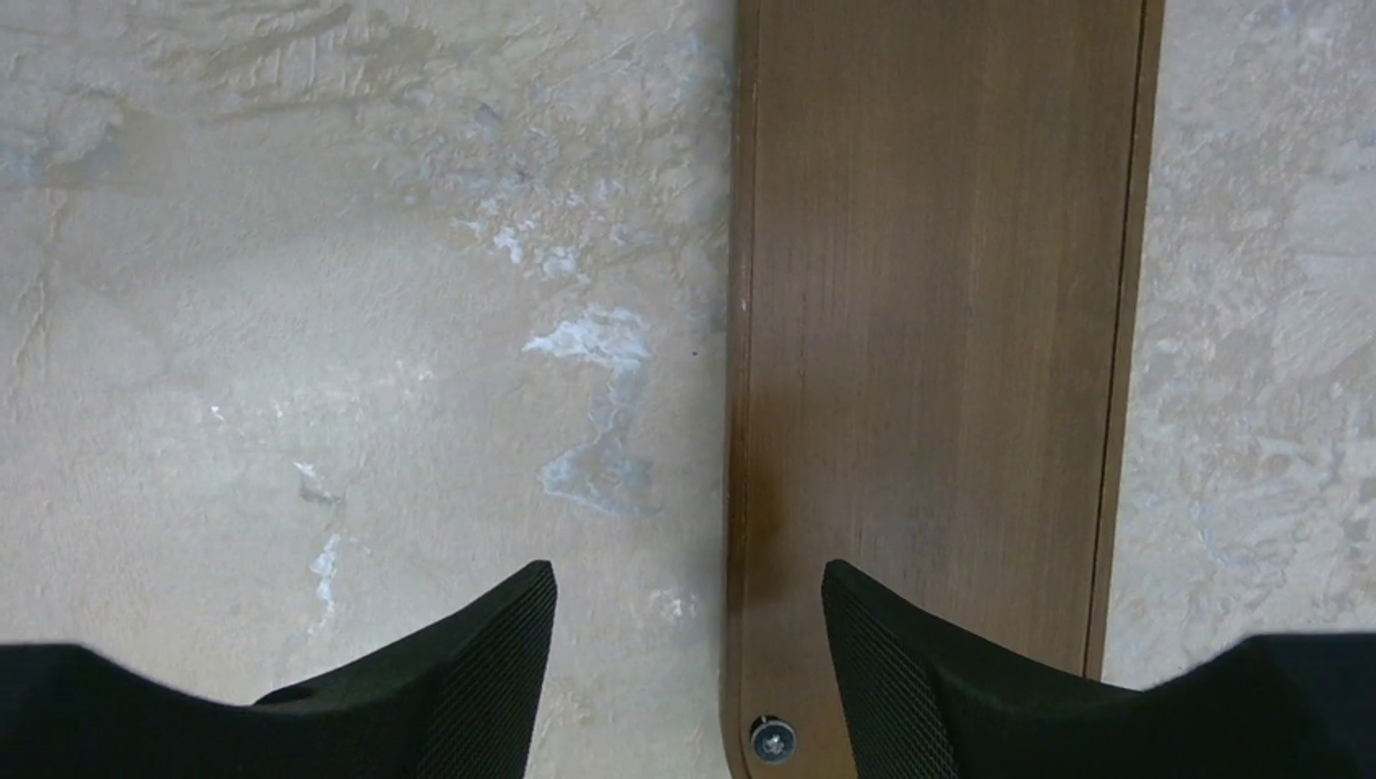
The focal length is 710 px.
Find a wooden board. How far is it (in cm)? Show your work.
Position in the image: (943, 117)
Opposite edges: (730, 383), (1125, 393)
Size in pixels = sqrt((1125 - 730)**2 + (393 - 383)**2) = 395 px
Actual size ~ 9.9 cm
Distance = focal length * actual size / size in pixels = 710 * 9.9 / 395 = 17.8 cm
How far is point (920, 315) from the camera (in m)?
0.171
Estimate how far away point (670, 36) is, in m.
0.184
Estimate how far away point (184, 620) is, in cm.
19.5
